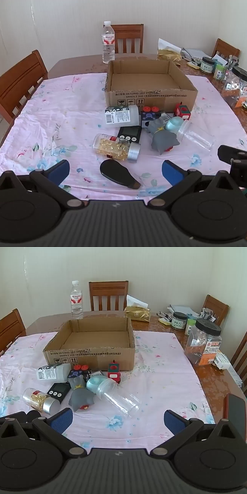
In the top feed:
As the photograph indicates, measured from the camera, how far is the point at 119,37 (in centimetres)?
118.5

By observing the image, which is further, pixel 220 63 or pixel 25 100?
pixel 220 63

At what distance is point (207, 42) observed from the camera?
1.24m

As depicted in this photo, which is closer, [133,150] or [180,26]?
[133,150]

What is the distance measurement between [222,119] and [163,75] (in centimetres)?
28.7

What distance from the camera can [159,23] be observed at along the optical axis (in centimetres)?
113.7

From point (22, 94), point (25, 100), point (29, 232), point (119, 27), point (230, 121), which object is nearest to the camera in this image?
point (29, 232)

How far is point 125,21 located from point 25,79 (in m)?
1.09

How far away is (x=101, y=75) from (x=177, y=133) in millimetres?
395

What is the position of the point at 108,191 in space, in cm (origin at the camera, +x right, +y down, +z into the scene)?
(-2.6, 12.4, 23.7)

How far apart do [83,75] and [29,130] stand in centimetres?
32.6

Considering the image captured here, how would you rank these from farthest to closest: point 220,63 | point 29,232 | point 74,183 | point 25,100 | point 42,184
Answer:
1. point 220,63
2. point 25,100
3. point 74,183
4. point 42,184
5. point 29,232

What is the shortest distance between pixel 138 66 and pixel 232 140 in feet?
1.40

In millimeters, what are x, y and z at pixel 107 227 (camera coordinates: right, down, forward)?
(-6, 39, 42)

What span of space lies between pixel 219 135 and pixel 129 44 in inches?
49.36

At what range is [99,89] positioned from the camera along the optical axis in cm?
48.1

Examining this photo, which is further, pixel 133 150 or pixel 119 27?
pixel 119 27

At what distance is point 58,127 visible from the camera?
0.35 meters

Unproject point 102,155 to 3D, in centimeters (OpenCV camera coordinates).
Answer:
(-4.1, 6.2, 27.3)

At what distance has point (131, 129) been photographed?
1.115 ft

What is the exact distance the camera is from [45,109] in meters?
0.40

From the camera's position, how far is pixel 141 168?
27.4 cm

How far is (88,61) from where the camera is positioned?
27.30 inches
